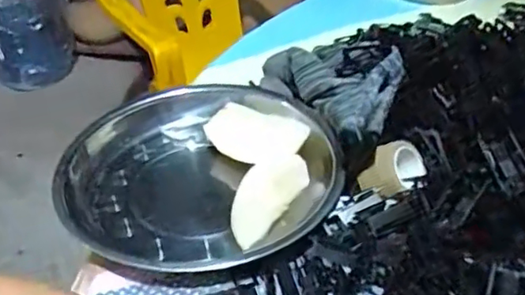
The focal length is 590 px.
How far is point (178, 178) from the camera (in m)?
0.378
